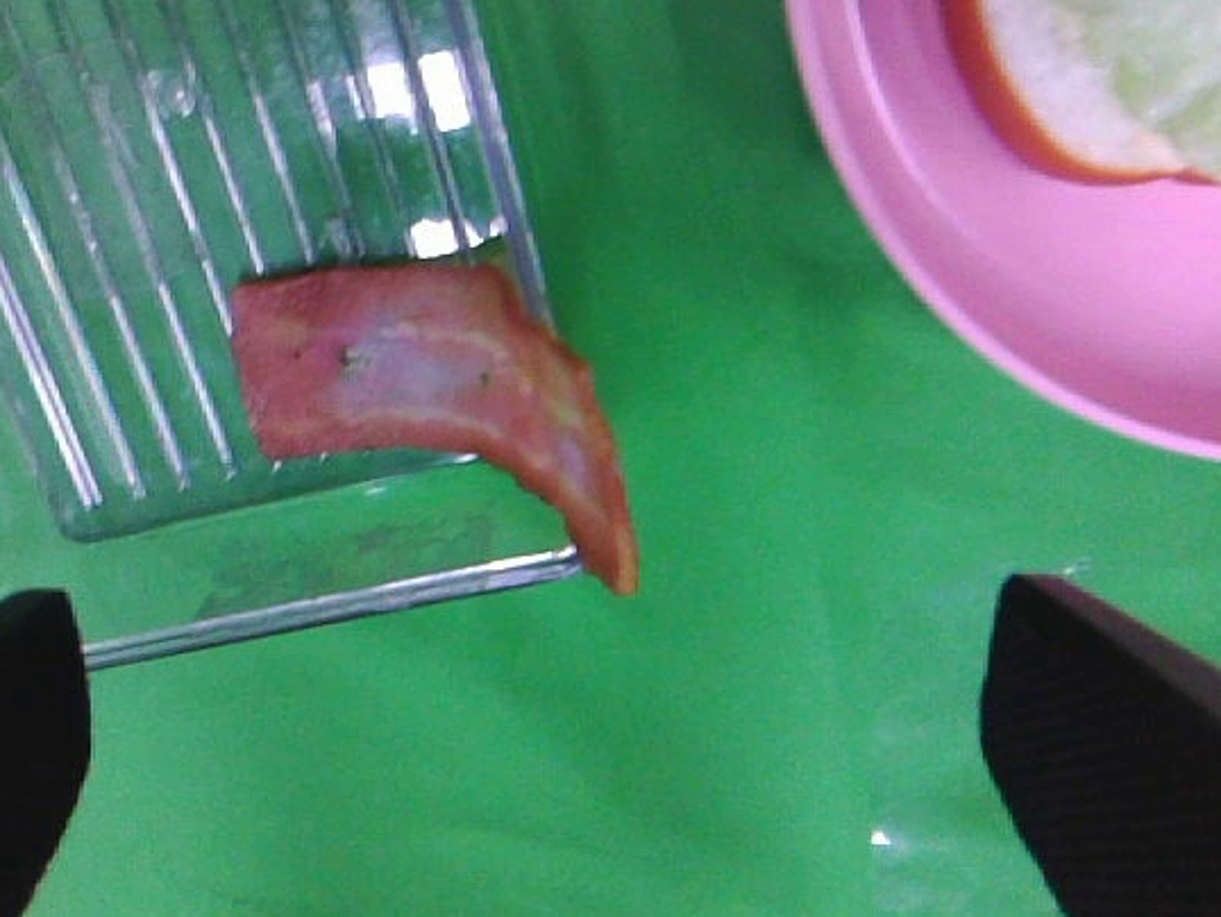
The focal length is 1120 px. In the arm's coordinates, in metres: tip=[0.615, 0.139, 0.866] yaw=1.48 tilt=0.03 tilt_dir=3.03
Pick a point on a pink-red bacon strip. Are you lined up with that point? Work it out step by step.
Pink-red bacon strip: at (416, 355)
Spot straight below the gripper: (528, 389)
Offset right in the picture ≈ -0.023 m
Offset up in the picture ≈ -0.007 m (as if seen from straight overhead; perspective puts the point's pixel above the landing spot)
Picture right, in the arm's axes = (cos(yaw), sin(yaw)) = (cos(1.48), sin(1.48)) = (0.091, 0.996)
Picture up, in the arm's axes = (-sin(yaw), cos(yaw)) = (-0.996, 0.091)
Move = offset right * picture right + offset up * picture up = -0.023 * (0.091, 0.996) + (-0.007) * (-0.996, 0.091) = (0.005, -0.024) m
New position = tip + move = (0.615, 0.139) + (0.005, -0.024) = (0.620, 0.115) m
Length of the move = sqrt(0.005^2 + (-0.024)^2) = 0.025 m
Lined up (within 0.02 m)? 0.025 >= 0.02, so no
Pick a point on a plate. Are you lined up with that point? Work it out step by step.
Plate: at (1117, 298)
Spot straight below the gripper: (528, 389)
Offset right in the picture ≈ 0.119 m
Offset up in the picture ≈ 0.011 m
Picture right, in the arm's axes = (cos(yaw), sin(yaw)) = (cos(1.48), sin(1.48)) = (0.091, 0.996)
Picture up, in the arm's axes = (-sin(yaw), cos(yaw)) = (-0.996, 0.091)
Move = offset right * picture right + offset up * picture up = 0.119 * (0.091, 0.996) + 0.011 * (-0.996, 0.091) = (0.000, 0.120) m
New position = tip + move = (0.615, 0.139) + (0.000, 0.120) = (0.615, 0.259) m
Length of the move = sqrt(0.000^2 + 0.120^2) = 0.120 m
Lined up (within 0.02 m)? 0.120 >= 0.02, so no
